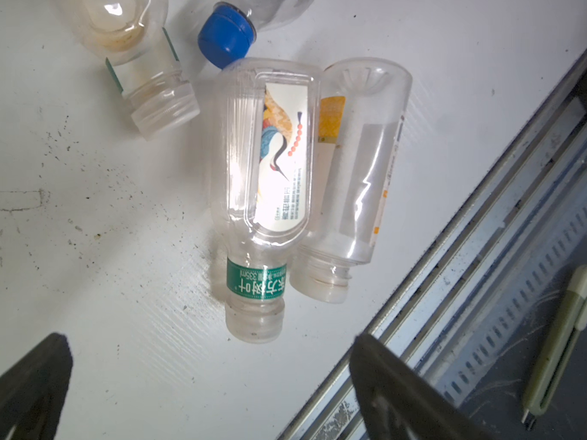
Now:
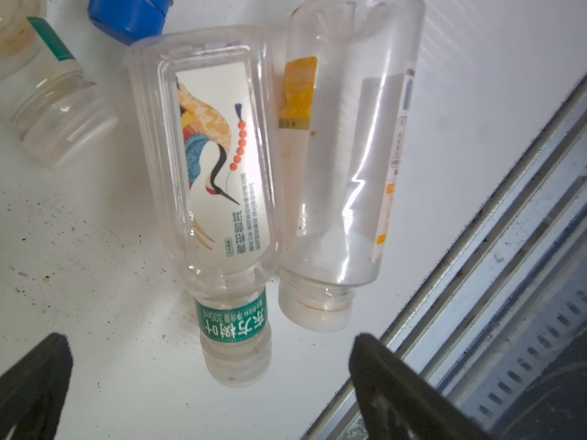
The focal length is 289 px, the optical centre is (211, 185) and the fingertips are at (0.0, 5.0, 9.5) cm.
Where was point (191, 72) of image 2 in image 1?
[274, 85]
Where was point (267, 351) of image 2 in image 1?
[281, 318]
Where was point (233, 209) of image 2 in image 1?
[285, 184]
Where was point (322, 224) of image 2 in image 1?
[338, 211]
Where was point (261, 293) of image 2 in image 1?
[286, 261]
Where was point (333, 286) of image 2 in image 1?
[340, 263]
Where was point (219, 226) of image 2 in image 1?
[273, 195]
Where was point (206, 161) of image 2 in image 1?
[273, 146]
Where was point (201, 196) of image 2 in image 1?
[266, 170]
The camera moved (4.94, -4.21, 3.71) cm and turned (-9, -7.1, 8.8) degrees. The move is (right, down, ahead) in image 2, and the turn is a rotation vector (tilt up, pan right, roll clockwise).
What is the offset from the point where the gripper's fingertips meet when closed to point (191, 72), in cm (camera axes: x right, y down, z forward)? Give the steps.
Same point in image 1: (274, 85)
Lens distortion: small
With the camera's turn undone = (274, 85) rotated by (9, 7.1, -8.8) degrees = (297, 14)
Disparity in x = 297 − 191 = 106 px
Pixels from centre = 297 − 211 = 86 px
Depth = (focal length × move right − pixels from centre × move ahead) / disparity = (289 × 4.94 − 86 × 3.71) / 106 = (1427.66 − 319.06) / 106 = 1108.6 / 106 = 10.5 cm
Right of the camera ≈ -0.7 cm
Down from the camera ≈ -3.9 cm
From the fingertips = (right, down, depth) − fingertips = (-0.7, -3.9, 10.5) − (0.0, 5.0, 9.5) = (-0.7, -8.9, 1.0) cm
Would the fingertips close on that exact spot? no
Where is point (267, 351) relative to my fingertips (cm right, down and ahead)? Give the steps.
Same point in image 1: (281, 318)
Lens distortion: small
With the camera's turn undone = (281, 318) rotated by (9, 7.1, -8.8) degrees = (331, 256)
Disparity in y = 256 − 351 = -95 px
Pixels from centre = 256 − 185 = 71 px
Depth = (focal length × move down − pixels from centre × move ahead) / disparity = (289 × (-4.21) − 71 × 3.71) / (-95) = (-1216.69 − 263.41) / (-95) = -1480.1 / (-95) = 15.6 cm
Right of the camera ≈ 3.0 cm
Down from the camera ≈ 8.4 cm
From the fingertips = (right, down, depth) − fingertips = (3.0, 8.4, 15.6) − (0.0, 5.0, 9.5) = (3.0, 3.4, 6.1) cm
Would the fingertips close on that exact spot? no
